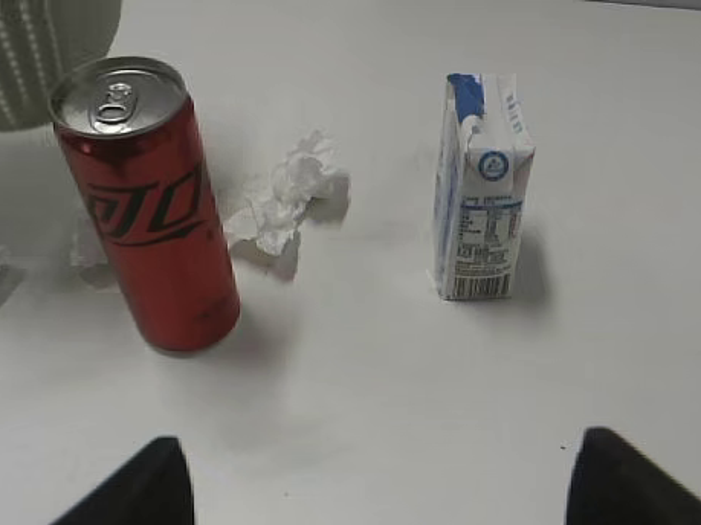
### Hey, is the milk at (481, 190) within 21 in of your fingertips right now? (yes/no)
Yes

